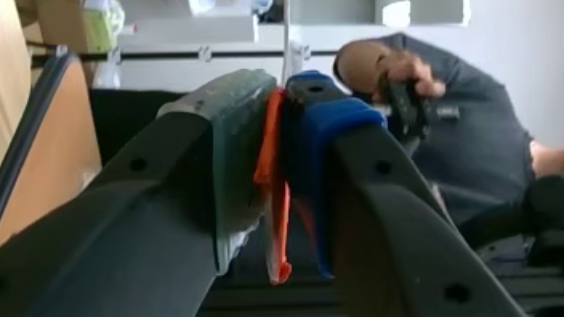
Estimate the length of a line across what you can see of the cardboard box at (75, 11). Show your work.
Physical span: about 21.2 cm
Opposite edges: (37, 16), (107, 7)
Span in pixels = sqrt((107 - 37)^2 + (16 - 7)^2) = 71 px
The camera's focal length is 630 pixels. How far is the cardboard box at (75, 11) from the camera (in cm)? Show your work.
Depth = focal length * physical span / span in pixels = 630 * 21.2 / 71 = 188.1 cm
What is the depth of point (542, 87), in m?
2.754
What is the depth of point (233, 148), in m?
0.106
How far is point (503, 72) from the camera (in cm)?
274.8
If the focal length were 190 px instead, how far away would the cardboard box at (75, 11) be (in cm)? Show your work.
Depth = focal length * physical span / span in pixels = 190 * 21.2 / 71 = 56.7 cm
